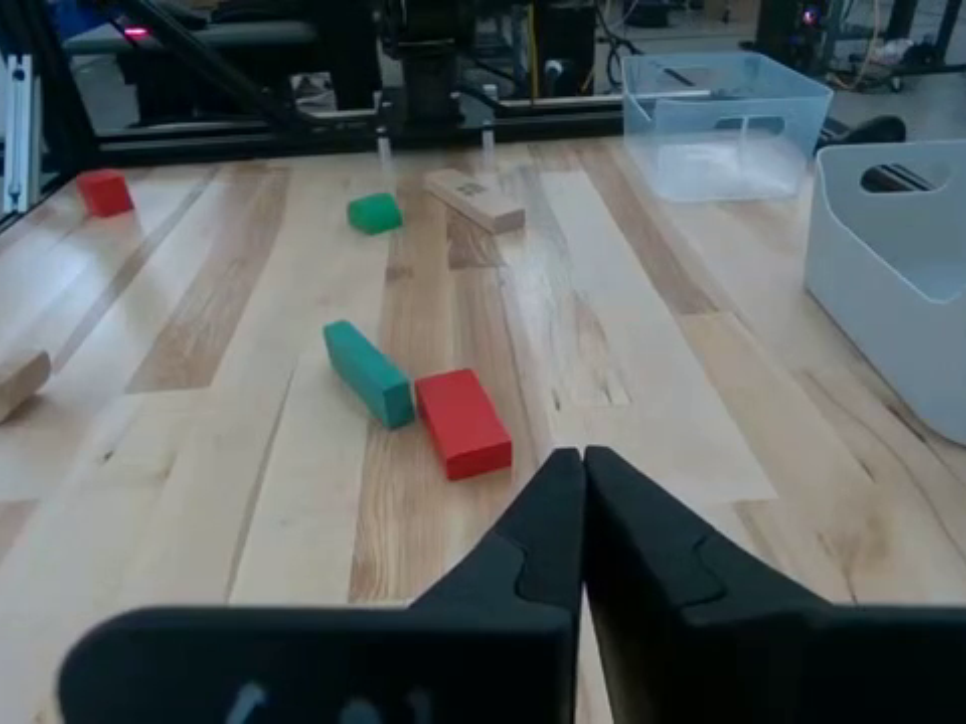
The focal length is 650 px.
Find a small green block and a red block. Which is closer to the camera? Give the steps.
Small green block: at (375, 218), depth: about 50.7 cm
Red block: at (455, 409), depth: about 30.5 cm
Depths: 30.5 < 50.7
Closer to the camera: red block
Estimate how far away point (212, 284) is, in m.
0.444
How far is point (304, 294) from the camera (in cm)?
43.0
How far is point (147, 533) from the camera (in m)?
0.264
